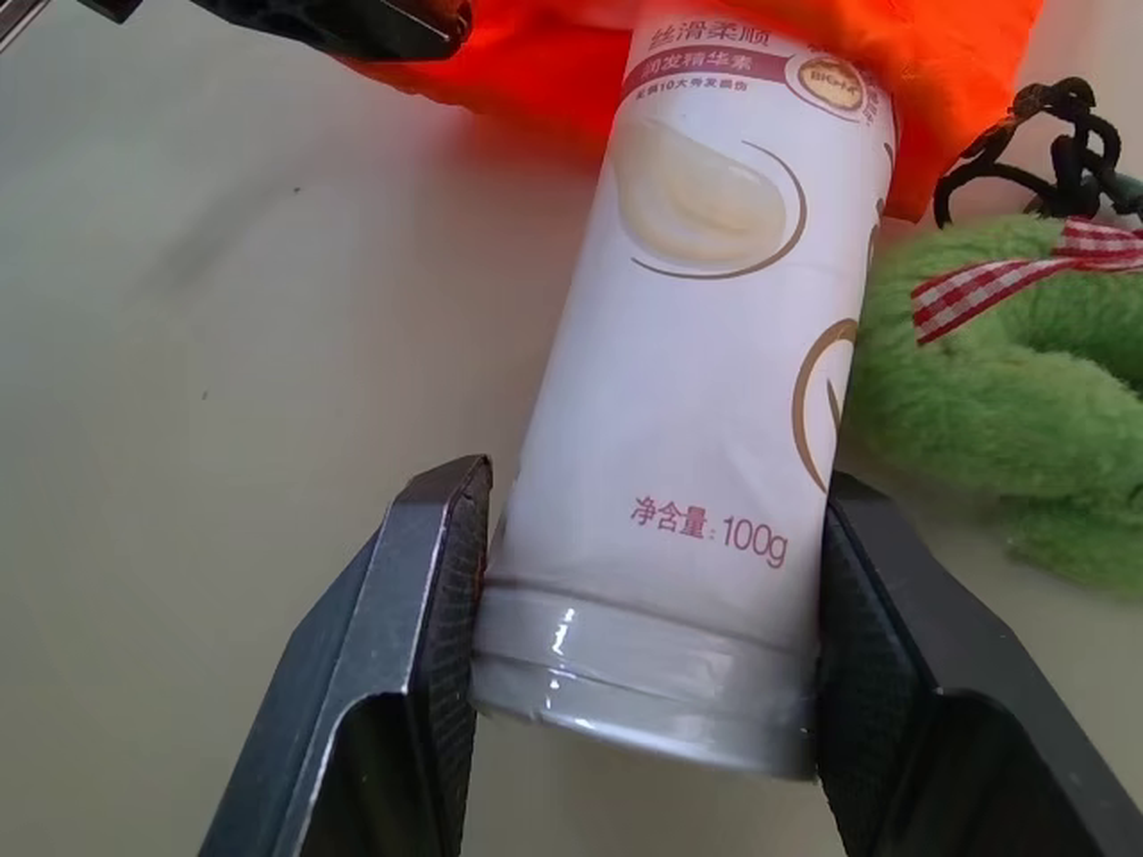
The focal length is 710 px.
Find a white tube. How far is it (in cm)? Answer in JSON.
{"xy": [649, 611], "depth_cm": 7.1}
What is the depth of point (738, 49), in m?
0.10
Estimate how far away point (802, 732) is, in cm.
7.2
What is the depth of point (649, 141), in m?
0.10
